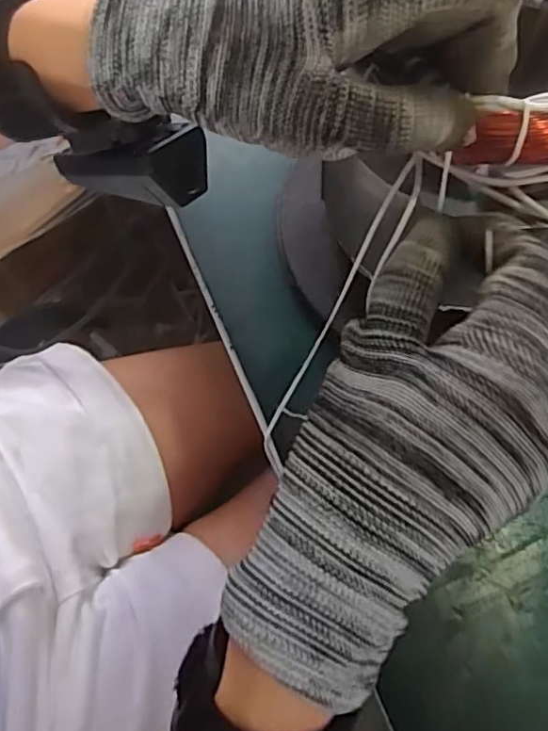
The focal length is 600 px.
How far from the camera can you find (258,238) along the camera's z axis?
401mm

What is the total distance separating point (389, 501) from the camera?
0.570 ft

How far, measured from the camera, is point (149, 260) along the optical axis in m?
1.138

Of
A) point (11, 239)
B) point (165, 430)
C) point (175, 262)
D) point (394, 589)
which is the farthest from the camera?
point (175, 262)

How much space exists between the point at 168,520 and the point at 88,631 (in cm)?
10.3

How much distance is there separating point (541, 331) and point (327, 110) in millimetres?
90

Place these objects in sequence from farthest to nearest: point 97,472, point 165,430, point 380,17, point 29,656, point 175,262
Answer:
point 175,262 > point 165,430 > point 97,472 > point 29,656 > point 380,17

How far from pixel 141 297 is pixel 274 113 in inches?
39.79

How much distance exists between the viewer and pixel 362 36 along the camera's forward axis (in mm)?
162

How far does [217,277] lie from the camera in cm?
40.8

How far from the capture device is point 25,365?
21.13 inches

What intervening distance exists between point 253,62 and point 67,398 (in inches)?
15.88

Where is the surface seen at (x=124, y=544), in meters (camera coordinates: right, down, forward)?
(-0.112, 0.127, 0.512)

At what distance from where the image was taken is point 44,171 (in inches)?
34.94

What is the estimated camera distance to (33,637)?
0.437m

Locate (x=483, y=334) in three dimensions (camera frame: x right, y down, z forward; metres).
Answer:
(0.059, -0.010, 0.168)

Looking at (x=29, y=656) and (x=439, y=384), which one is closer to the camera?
(x=439, y=384)

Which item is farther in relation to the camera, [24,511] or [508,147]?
[24,511]

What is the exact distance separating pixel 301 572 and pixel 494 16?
0.547 ft

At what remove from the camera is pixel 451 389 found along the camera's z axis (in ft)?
0.548

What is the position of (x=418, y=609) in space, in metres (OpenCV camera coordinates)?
(0.069, 0.108, 0.310)

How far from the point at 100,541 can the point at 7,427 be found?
0.110 meters

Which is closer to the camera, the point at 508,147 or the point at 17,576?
the point at 508,147
